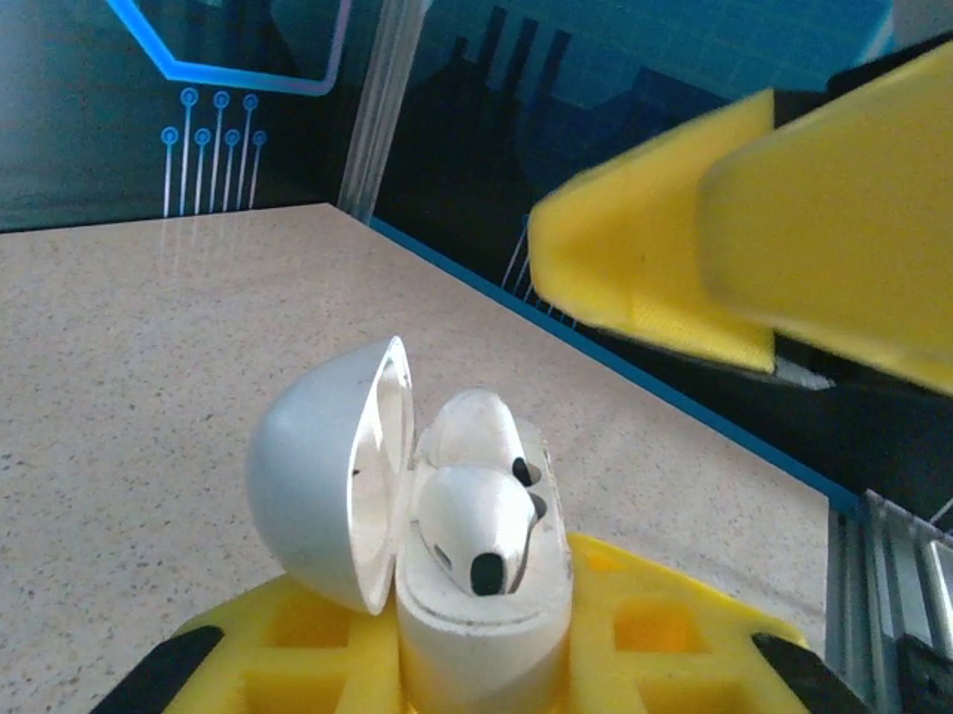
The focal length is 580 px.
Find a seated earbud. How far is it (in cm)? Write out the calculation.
Pixel: (474, 509)
Edge pixels: (458, 586), (488, 469)
Span in the image = √((488 - 458)² + (586 - 469)²) = 121 px
Physical span ≈ 1.3 cm
Depth = focal length × physical span / span in the image = 580 × 1.3 / 121 = 6.2 cm
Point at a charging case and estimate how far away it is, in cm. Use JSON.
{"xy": [338, 476], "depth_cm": 5.7}
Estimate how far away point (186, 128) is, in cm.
58.6
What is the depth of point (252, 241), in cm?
63.0
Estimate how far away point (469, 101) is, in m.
0.72
